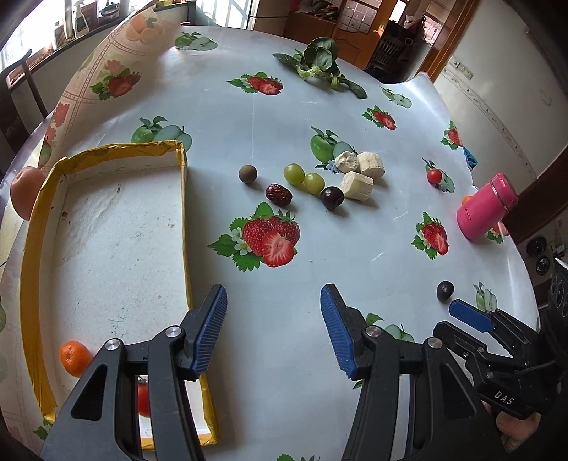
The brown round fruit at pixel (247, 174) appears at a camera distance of 236 mm.
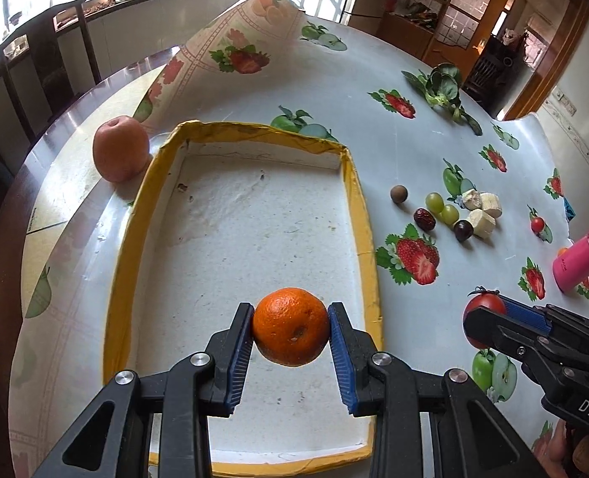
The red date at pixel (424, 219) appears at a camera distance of 273 mm.
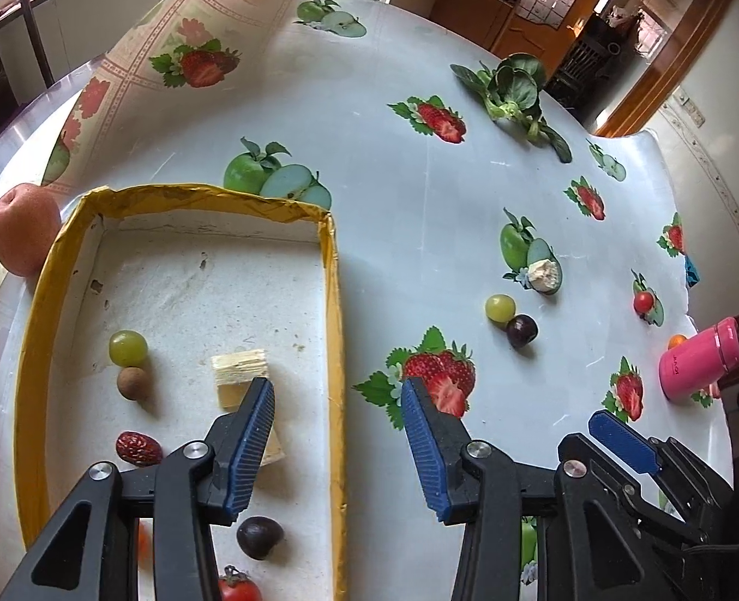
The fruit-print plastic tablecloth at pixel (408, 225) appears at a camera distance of 277 mm.
